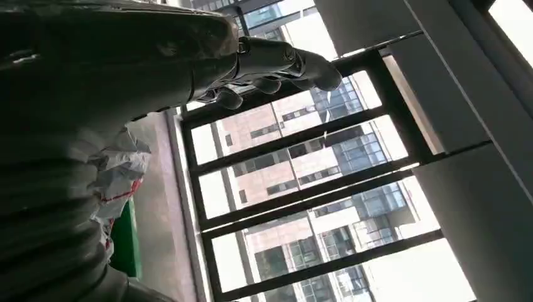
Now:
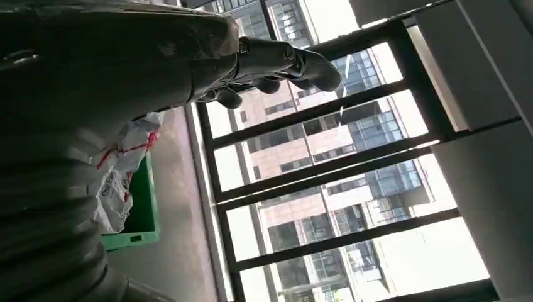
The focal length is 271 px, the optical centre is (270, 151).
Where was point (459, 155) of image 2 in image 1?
[439, 177]
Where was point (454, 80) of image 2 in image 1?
[430, 105]
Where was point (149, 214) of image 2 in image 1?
[130, 259]
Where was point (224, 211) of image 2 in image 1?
[209, 239]
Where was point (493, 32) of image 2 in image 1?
[460, 61]
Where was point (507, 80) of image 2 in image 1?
[477, 105]
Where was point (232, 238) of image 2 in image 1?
[217, 267]
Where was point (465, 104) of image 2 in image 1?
[441, 127]
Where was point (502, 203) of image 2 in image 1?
[482, 223]
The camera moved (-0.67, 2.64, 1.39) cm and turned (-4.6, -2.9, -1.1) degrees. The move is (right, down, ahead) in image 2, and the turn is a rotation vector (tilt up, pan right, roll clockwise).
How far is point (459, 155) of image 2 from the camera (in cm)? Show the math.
Match in image 1: (439, 177)
Lens distortion: small
Corrected for the turn = (439, 177) rotated by (4.6, 2.9, 1.1) degrees = (457, 159)
Shift in y = 159 − 155 = 4 px, too small to triangulate
Estimated depth ≈ 175.6 cm
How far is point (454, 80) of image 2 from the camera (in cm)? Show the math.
Match in image 1: (430, 105)
Lens distortion: small
Corrected for the turn = (430, 105) rotated by (4.6, 2.9, 1.1) degrees = (453, 84)
Shift in y = 84 − 80 = 4 px, too small to triangulate
Estimated depth ≈ 188.6 cm
